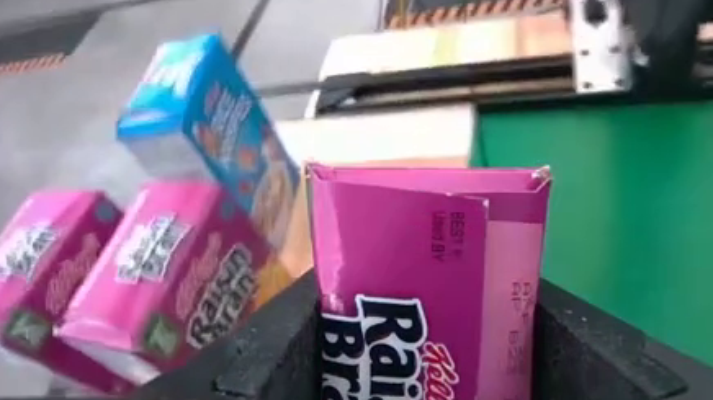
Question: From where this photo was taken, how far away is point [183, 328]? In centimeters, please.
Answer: ~19.7 centimetres

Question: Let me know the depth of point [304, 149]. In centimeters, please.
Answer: ~39.6 centimetres

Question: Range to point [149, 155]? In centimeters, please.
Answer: ~27.4 centimetres

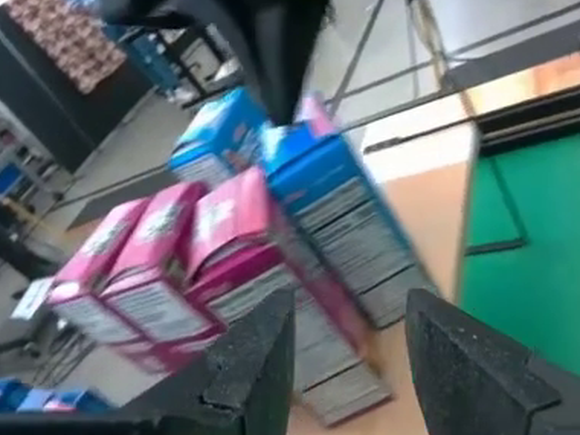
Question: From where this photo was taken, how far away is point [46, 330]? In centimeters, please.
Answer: ~293.0 centimetres

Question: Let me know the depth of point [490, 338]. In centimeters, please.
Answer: ~7.8 centimetres

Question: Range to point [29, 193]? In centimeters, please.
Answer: ~472.6 centimetres

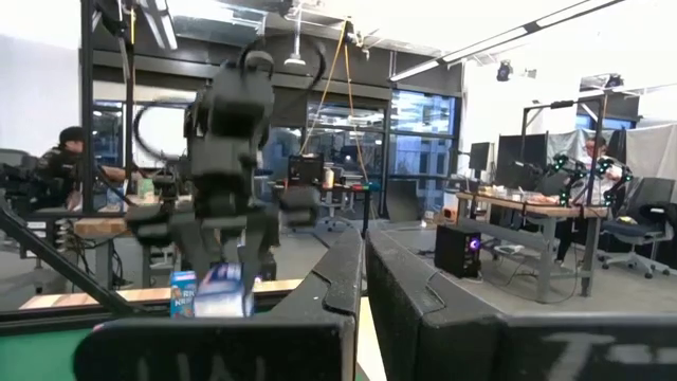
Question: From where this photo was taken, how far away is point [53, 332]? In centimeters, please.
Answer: ~58.1 centimetres

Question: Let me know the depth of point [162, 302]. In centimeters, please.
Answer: ~69.0 centimetres

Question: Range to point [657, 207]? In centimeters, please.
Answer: ~327.8 centimetres

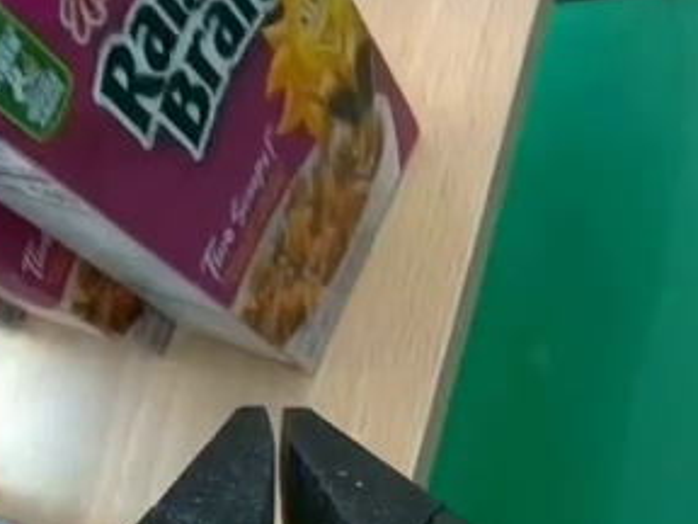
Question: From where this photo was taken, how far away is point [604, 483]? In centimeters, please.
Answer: ~29.4 centimetres

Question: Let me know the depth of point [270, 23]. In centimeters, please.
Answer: ~14.8 centimetres

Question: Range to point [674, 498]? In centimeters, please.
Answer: ~28.5 centimetres

